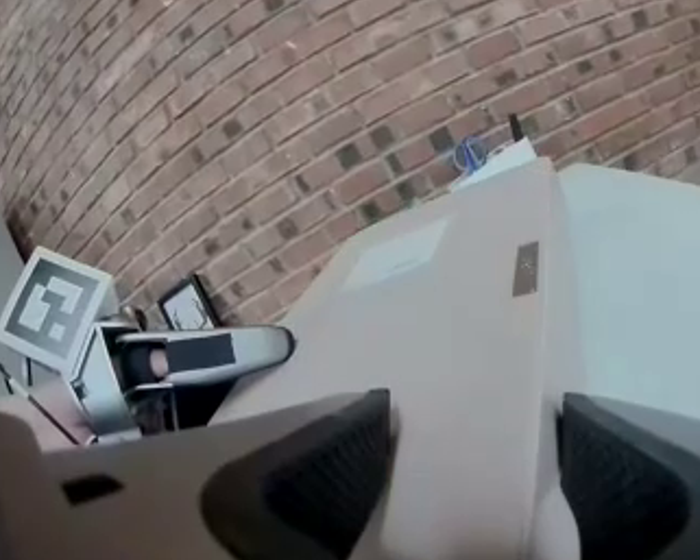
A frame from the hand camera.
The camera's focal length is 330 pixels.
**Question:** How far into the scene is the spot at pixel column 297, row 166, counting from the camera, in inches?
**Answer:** The spot at pixel column 297, row 166 sits about 27 inches away.

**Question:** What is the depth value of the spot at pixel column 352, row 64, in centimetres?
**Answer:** Depth: 58 centimetres.

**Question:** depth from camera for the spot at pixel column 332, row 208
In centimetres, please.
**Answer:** Maybe 70 centimetres.

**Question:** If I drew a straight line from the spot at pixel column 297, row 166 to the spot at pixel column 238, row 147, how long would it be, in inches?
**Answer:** The distance is about 5 inches.

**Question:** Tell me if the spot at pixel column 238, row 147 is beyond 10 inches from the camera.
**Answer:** Yes

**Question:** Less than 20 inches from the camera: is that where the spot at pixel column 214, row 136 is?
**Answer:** No

